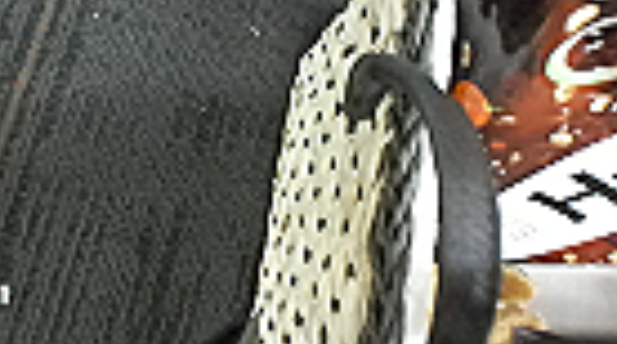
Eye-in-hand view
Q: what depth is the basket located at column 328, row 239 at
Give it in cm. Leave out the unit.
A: 19.1
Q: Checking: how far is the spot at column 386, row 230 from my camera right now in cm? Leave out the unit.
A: 14.4
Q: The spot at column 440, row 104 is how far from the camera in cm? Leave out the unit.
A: 10.7
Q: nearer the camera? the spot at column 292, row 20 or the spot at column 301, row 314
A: spot at column 301, row 314
